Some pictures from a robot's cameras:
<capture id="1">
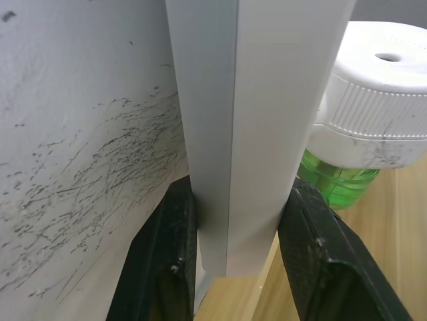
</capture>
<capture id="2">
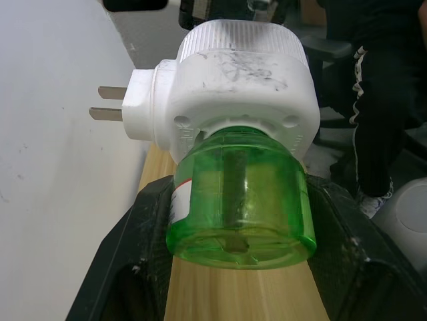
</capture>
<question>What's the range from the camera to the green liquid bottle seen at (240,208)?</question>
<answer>about 6.2 centimetres</answer>
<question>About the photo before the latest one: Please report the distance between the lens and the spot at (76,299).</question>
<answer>about 9.7 centimetres</answer>
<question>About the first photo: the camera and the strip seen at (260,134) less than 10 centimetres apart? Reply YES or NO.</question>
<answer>YES</answer>
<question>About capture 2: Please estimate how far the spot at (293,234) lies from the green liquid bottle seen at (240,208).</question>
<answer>about 1.4 centimetres</answer>
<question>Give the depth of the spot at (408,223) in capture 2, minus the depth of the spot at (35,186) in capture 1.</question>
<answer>24.5 centimetres</answer>
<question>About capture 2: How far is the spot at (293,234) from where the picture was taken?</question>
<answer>about 6.3 centimetres</answer>
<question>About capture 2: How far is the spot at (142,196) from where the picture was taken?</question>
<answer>about 7.5 centimetres</answer>
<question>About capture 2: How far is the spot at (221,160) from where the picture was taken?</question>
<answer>about 6.8 centimetres</answer>
